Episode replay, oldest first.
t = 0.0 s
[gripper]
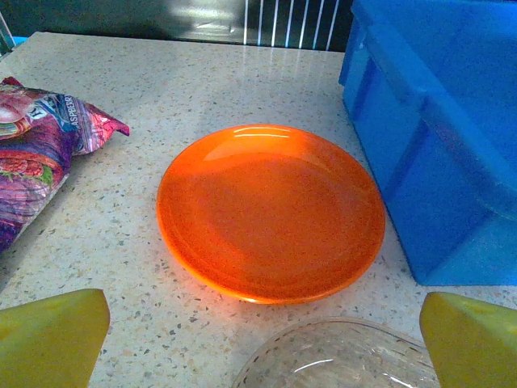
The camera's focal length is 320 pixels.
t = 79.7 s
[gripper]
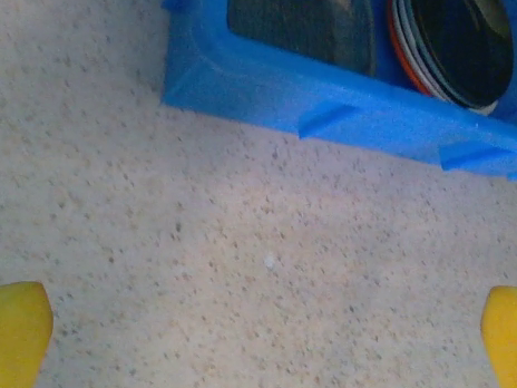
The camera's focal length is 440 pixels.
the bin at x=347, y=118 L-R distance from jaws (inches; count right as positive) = +2
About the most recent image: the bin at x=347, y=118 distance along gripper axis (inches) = 6
